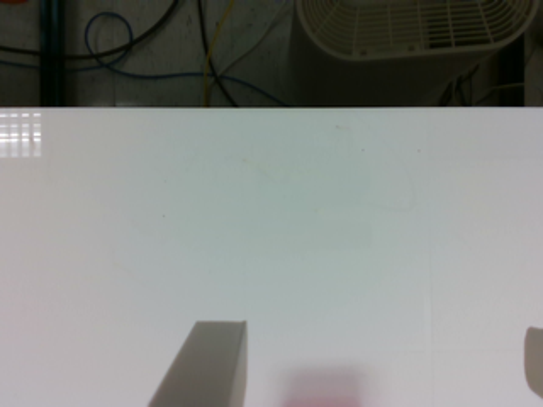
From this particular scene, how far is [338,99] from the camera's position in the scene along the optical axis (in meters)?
1.066

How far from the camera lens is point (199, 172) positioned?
0.353 m

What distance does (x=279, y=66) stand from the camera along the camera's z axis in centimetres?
128.0

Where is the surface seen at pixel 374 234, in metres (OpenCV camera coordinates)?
(0.069, 0.022, 0.355)

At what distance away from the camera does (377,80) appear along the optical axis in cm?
94.8

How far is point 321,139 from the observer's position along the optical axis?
35.4cm

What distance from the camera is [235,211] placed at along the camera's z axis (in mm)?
354

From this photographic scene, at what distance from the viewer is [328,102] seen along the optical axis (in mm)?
1102

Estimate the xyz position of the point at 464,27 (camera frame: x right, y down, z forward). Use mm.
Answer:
(303, -276, 831)

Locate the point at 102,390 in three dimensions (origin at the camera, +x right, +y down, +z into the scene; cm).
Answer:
(-11.5, 12.8, 35.5)

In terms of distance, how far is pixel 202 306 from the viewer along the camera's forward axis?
0.355 meters

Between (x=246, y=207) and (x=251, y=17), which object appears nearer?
(x=246, y=207)

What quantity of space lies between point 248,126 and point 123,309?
0.494 ft

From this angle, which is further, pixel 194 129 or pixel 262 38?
pixel 262 38

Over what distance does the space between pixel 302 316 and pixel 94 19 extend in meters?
1.168

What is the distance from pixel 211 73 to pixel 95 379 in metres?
1.025

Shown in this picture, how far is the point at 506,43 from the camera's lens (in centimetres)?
81.9

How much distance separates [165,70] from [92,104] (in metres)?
0.200

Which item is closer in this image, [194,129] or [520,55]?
[194,129]

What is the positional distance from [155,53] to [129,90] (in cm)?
11.1

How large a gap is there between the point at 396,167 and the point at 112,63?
1099 millimetres
